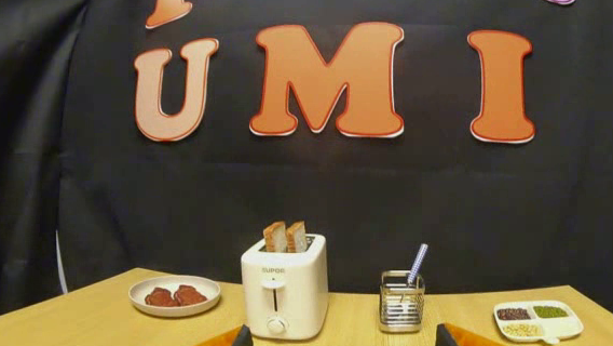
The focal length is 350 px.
How far into the scene is point [230, 89], counting from the camera? Roughly is fine.

0.78 m, roughly.

For this image, determine the depth of point [440, 7]. Roughly is fine.

Somewhere near 0.68 m.

Is point [447, 271] or point [234, 163] the nearer one?

Point [447, 271], I think.

How far away does point [418, 116] sit from the point where this was shot? Roughly is fine.

I'd estimate 0.68 m.

Roughly how far is point [234, 163] from point [447, 271] in the actual scene? Roughly is fine.

About 0.53 m apart.

Quick one: depth of point [264, 143]? Roughly is fine.

Around 0.76 m.

What's the 3D distance point [264, 143] to point [230, 89]? Roughly is fine.

About 0.17 m apart.

